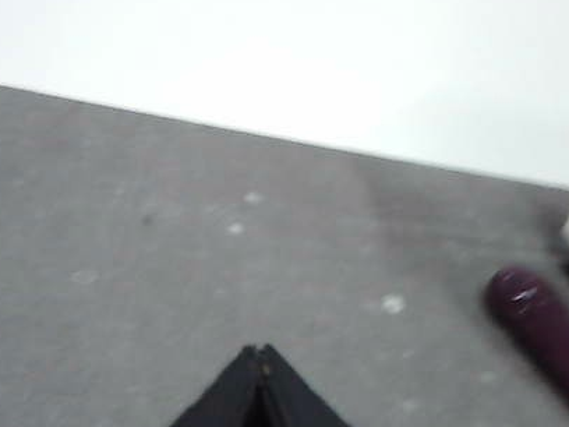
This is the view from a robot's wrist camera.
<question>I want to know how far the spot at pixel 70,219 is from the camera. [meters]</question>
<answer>Depth: 0.503m.</answer>
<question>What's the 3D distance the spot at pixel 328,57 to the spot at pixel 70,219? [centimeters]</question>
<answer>Straight line: 38.5cm.</answer>
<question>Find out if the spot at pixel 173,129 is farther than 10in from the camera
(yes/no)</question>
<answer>yes</answer>
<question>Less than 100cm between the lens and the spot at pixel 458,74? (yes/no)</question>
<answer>yes</answer>
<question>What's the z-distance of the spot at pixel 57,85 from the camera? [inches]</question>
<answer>The depth is 29.4in.</answer>
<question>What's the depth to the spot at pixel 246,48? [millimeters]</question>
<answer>The depth is 743mm.</answer>
